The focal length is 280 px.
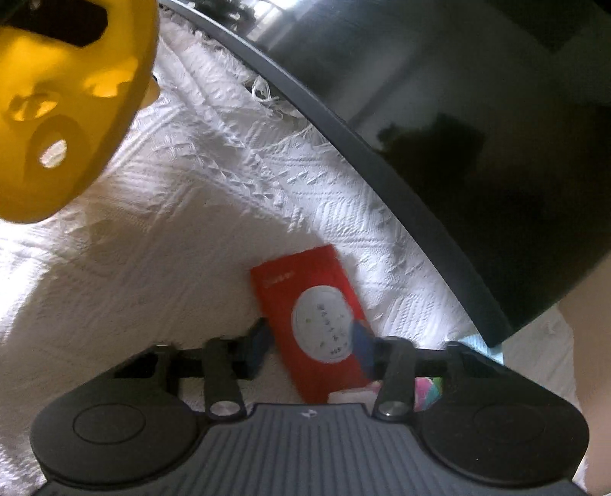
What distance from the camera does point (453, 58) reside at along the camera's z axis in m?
0.12

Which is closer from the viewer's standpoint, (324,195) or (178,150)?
(178,150)

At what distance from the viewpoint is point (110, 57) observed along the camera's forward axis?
50mm

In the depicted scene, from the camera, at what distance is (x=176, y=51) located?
0.22 m

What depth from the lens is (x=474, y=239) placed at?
135 mm

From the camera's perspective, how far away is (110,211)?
106 mm

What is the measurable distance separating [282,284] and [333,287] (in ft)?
0.11

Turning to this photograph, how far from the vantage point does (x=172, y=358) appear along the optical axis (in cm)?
7.7

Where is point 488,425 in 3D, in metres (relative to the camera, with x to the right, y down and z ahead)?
(0.038, 0.035, 0.043)

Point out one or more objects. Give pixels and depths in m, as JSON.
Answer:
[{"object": "red flat packet", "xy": [313, 321], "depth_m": 0.166}]

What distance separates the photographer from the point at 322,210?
23.2 centimetres

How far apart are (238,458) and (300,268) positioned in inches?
5.44

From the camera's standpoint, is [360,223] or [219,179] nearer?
[219,179]

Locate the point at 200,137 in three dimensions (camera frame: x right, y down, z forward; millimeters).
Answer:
(-68, -75, 158)

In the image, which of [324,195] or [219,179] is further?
[324,195]

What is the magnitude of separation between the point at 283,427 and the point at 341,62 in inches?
7.98

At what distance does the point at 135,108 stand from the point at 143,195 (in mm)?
66

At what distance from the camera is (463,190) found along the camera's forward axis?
0.443 feet
